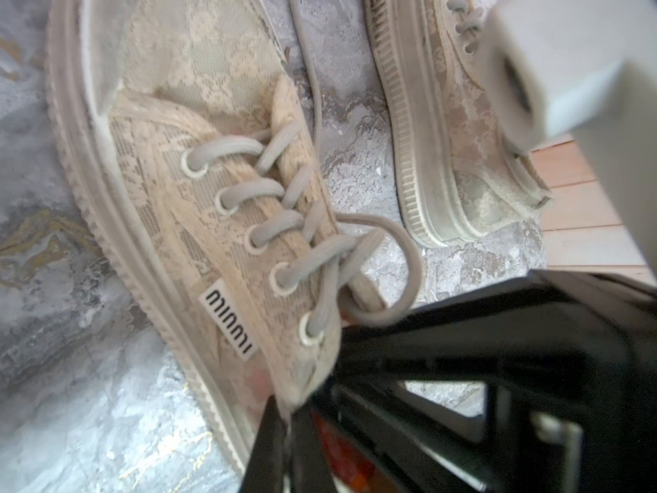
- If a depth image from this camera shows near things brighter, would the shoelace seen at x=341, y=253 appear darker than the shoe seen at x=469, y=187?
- no
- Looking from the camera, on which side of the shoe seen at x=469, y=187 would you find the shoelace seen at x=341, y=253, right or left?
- left
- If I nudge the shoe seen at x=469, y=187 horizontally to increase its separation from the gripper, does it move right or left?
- right
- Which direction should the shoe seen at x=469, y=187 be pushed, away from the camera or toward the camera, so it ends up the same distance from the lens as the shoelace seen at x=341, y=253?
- toward the camera
